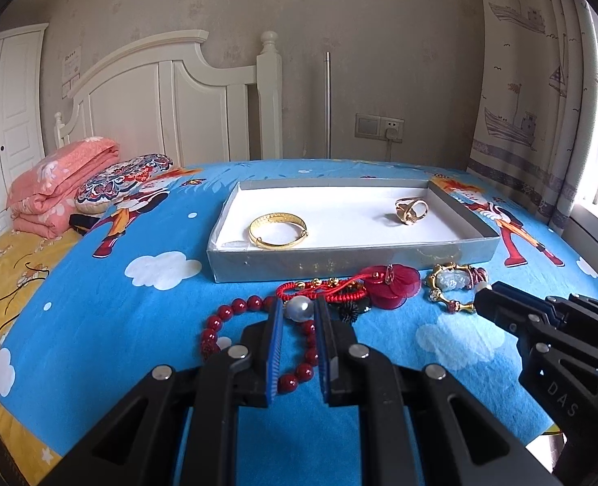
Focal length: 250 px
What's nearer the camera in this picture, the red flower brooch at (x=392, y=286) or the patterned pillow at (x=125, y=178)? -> the red flower brooch
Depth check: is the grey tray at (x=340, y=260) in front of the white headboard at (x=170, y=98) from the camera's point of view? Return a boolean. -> true
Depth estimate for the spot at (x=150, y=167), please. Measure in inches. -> around 25.4 inches
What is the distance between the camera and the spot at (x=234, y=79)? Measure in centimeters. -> around 74.1 centimeters
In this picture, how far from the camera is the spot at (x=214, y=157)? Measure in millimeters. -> around 916 millimeters
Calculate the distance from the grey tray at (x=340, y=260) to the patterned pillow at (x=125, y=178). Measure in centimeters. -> around 68.4 centimeters
